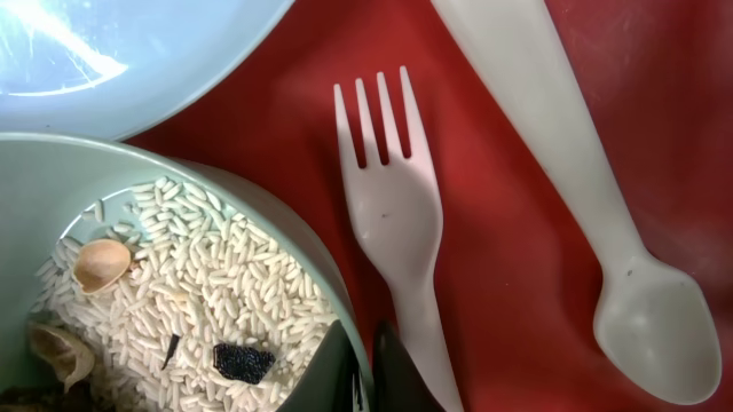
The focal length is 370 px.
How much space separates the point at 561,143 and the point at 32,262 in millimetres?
145

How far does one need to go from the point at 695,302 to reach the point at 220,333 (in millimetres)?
140

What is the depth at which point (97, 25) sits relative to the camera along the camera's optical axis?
0.296ft

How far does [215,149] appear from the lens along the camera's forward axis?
0.324 ft

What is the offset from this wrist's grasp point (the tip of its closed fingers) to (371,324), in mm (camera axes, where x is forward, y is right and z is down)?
(22, 2, 3)

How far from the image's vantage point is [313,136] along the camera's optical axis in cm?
9.9

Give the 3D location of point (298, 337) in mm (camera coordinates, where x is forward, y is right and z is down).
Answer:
(105, -20, 37)

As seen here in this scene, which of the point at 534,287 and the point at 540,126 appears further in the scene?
the point at 534,287

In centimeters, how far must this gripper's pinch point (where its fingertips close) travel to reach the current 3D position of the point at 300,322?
2.0

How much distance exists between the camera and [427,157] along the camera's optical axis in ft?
0.325

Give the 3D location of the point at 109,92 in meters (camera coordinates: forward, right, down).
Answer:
(0.093, -0.065, -0.029)

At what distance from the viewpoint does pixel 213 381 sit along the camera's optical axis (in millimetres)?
107

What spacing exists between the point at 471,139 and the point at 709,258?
89 mm

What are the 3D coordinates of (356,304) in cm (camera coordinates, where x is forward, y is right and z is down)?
(11.5, -0.3, 3.0)

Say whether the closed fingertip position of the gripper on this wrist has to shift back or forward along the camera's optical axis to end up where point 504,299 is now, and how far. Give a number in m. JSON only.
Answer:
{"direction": "forward", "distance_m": 0.022}

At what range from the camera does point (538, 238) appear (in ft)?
0.363

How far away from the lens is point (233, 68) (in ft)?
0.267

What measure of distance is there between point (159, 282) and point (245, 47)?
67mm

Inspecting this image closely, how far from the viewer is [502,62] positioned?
87 mm

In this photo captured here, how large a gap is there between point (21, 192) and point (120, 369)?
5.4 centimetres

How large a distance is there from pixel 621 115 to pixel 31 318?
17.5cm

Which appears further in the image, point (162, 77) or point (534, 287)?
point (534, 287)

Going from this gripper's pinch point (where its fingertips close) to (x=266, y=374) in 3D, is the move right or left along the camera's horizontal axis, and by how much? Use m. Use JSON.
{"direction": "left", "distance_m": 0.028}

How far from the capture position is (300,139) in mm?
99
